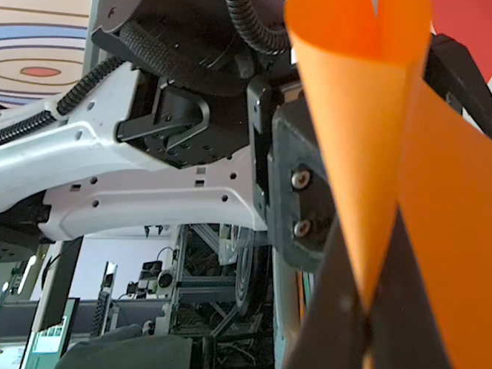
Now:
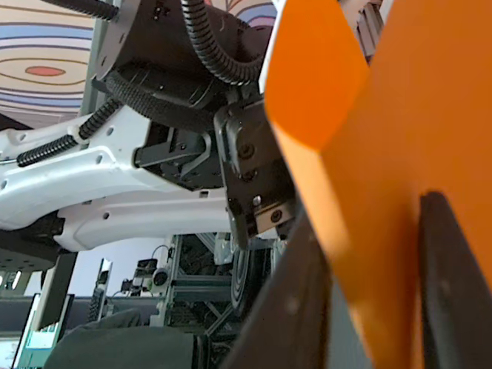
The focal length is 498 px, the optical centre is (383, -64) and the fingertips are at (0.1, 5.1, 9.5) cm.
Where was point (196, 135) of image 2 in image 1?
[188, 104]
